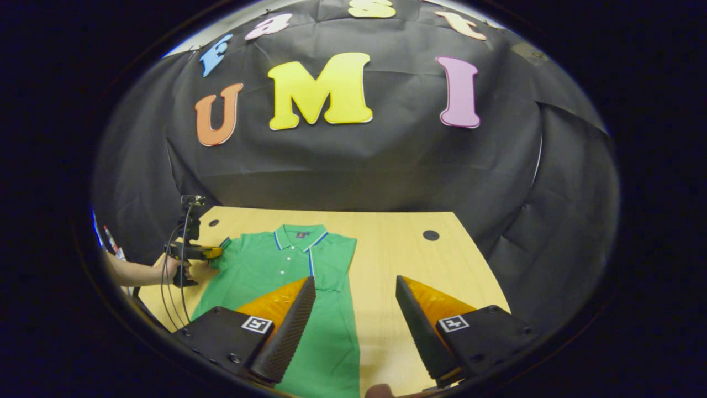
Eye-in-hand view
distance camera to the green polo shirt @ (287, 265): 0.41 m
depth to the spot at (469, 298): 0.29 m
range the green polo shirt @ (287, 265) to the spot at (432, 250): 0.40 m
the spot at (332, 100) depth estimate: 0.45 m
